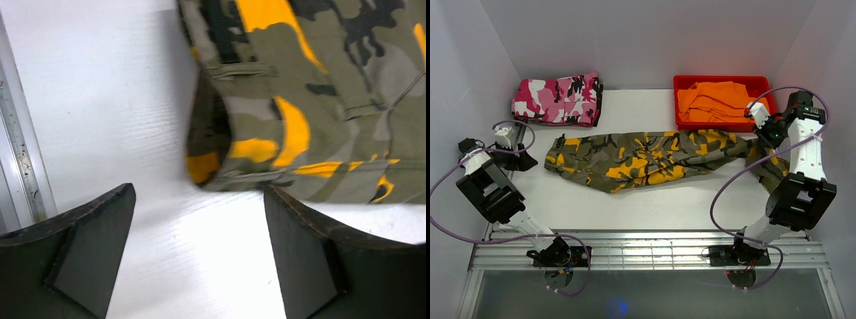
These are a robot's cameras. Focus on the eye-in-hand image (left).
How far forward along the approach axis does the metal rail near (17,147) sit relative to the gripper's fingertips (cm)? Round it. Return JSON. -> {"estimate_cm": 4}
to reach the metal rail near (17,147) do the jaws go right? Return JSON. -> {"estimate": false}
